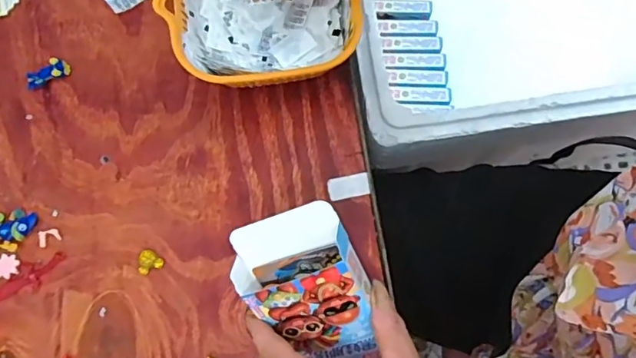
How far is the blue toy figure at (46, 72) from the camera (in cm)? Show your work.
Opposite edges: (27, 84), (70, 65)
Real size: about 3.9 cm
Size in pixels = sqrt((70 - 27)^2 + (84 - 65)^2) = 47 px
Focal length: about 510 px
Depth = focal length * real size / size in pixels = 510 * 3.9 / 47 = 42.3 cm
